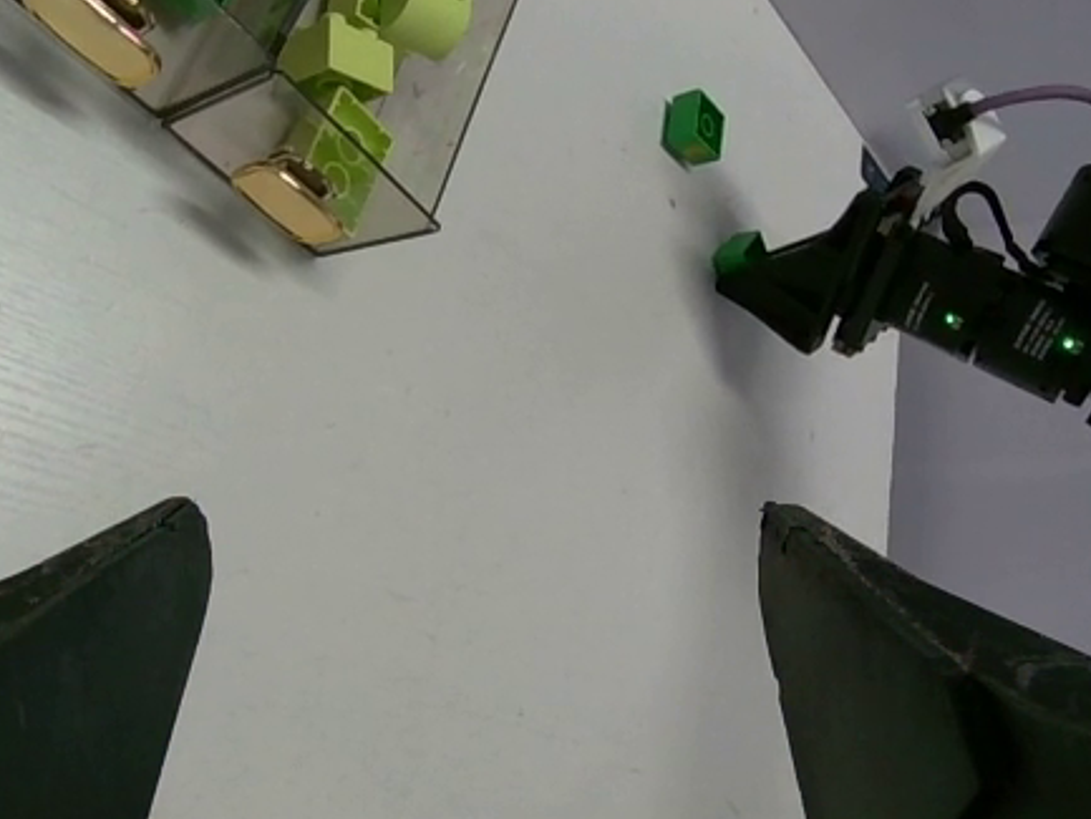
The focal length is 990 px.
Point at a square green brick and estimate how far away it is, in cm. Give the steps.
Location: (694, 124)
Edges: (694, 91), (694, 165)
Apparent size = 165 - 91 = 74 px
Real size ≈ 4.2 cm
Distance from the camera = focal length × real size / apparent size = 990 × 4.2 / 74 = 56.2 cm
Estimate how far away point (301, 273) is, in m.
0.380
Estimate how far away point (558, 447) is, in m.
0.497
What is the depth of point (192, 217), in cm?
34.5
